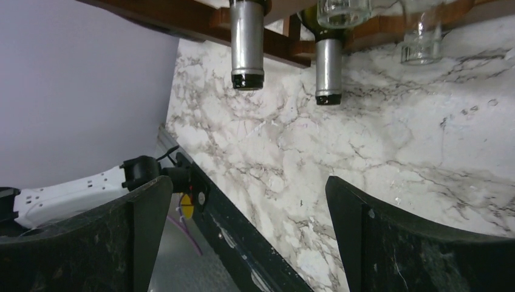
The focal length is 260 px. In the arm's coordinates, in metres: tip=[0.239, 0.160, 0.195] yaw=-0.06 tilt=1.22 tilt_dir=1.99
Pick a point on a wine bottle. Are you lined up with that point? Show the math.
Wine bottle: pixel (242, 50)
Spot straight below the gripper: (399, 177)
Offset right in the picture ≈ -0.048 m
Offset up in the picture ≈ 0.105 m
Picture right, in the arm's axes = (cos(yaw), sin(yaw)) = (cos(-0.06), sin(-0.06)) = (0.998, -0.060)
Picture up, in the arm's axes = (-sin(yaw), cos(yaw)) = (0.060, 0.998)
Move = offset right * picture right + offset up * picture up = -0.048 * (0.998, -0.060) + 0.105 * (0.060, 0.998) = (-0.042, 0.108) m
Goal = tip + move = (0.239, 0.160) + (-0.042, 0.108) = (0.197, 0.268) m
Distance to move = sqrt((-0.042)^2 + 0.108^2) = 0.116 m
Lined up (within 0.02 m)? 0.116 >= 0.02, so no
